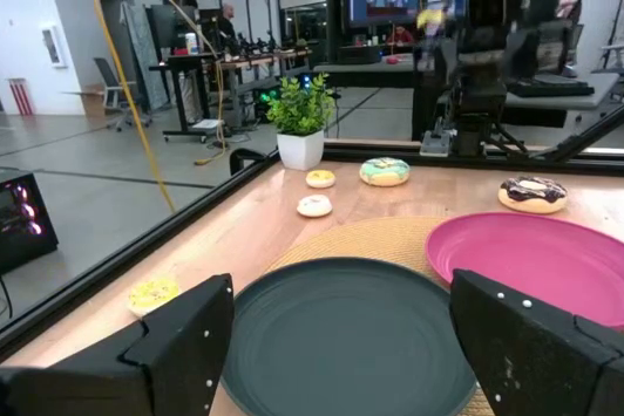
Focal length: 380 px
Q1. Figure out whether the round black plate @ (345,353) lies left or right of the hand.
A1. right

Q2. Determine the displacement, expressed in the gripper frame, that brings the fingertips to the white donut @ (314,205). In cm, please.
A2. right: 0.5 cm, down: 11.7 cm, forward: 41.7 cm

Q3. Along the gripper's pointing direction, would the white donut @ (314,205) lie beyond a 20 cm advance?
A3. yep

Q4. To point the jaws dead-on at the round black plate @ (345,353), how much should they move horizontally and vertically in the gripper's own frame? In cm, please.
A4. right: 2.1 cm, down: 14.3 cm

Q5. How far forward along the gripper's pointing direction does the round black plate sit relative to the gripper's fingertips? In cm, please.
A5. 14.0 cm

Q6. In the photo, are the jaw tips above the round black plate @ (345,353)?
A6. yep

